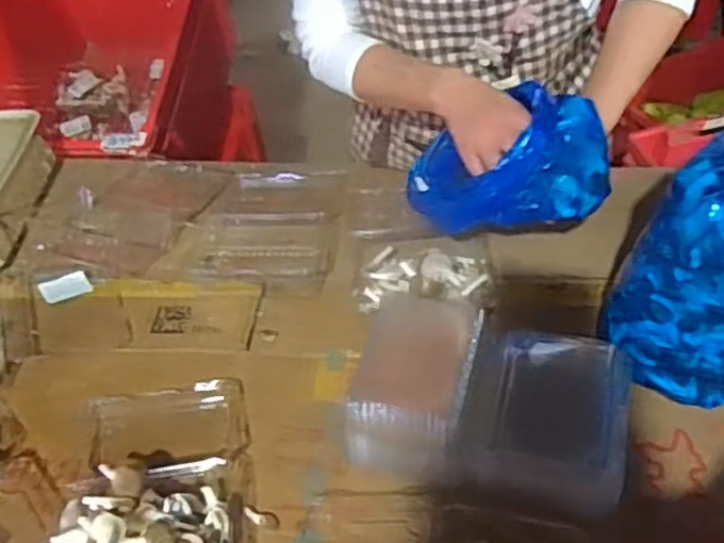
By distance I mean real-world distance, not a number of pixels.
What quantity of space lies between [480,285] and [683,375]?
0.235 m

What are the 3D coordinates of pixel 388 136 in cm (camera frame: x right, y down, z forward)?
(3.5, -18.3, 104.3)

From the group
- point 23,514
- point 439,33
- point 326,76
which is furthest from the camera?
point 326,76

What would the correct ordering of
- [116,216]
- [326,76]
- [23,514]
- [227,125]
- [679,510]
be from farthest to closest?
[227,125] > [116,216] > [326,76] > [23,514] > [679,510]

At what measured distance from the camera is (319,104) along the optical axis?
8.261 feet

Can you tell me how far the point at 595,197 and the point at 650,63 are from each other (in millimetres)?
216

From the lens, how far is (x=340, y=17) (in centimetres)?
89.7

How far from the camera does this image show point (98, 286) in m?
0.975

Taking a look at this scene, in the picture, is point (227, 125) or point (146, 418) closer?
point (146, 418)

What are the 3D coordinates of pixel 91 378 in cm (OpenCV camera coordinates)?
(-31.7, 12.6, 86.4)

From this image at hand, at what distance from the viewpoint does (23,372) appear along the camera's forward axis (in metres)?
0.880

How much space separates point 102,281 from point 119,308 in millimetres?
58

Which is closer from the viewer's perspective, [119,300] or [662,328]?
[662,328]

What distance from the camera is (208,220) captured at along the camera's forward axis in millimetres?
1049

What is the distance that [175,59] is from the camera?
4.165 feet

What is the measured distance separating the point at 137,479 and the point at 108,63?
128.2 centimetres

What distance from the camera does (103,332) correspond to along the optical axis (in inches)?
36.02

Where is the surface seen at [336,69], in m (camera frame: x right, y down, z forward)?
(-0.032, -0.244, 0.929)

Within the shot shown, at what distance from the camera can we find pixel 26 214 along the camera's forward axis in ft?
3.495

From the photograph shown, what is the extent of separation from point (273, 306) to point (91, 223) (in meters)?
0.323

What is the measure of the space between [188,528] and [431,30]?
58.4 cm

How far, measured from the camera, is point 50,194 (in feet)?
3.706

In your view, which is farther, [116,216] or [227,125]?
[227,125]
